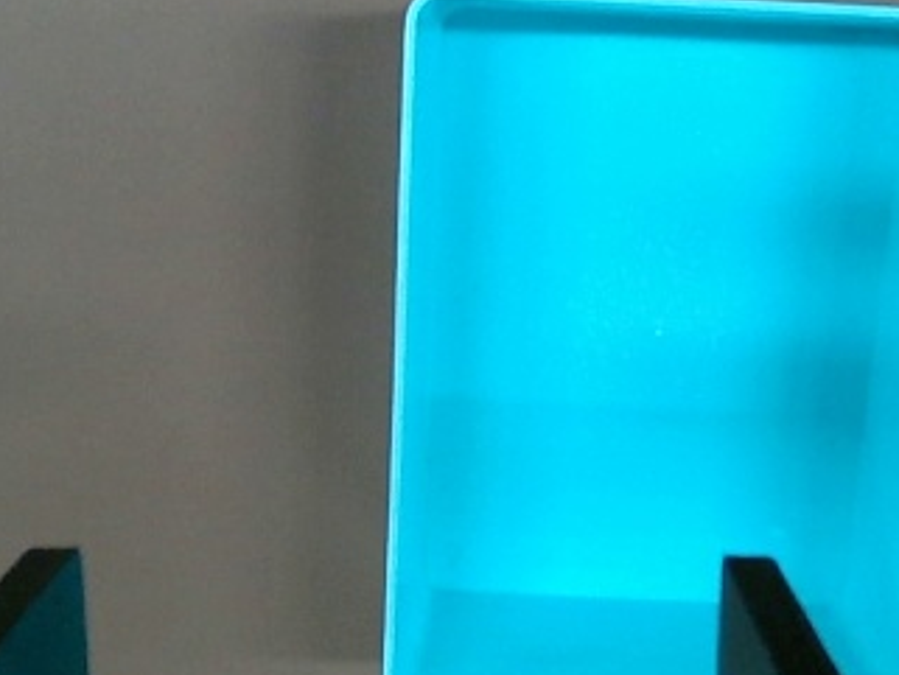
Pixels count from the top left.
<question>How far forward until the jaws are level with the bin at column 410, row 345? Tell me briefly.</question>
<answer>0.271 m from the fingertips.</answer>
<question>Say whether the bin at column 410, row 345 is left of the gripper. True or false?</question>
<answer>True</answer>
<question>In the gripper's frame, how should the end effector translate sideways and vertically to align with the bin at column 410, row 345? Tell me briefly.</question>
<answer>Shift 0.016 m left and 0.037 m down.</answer>
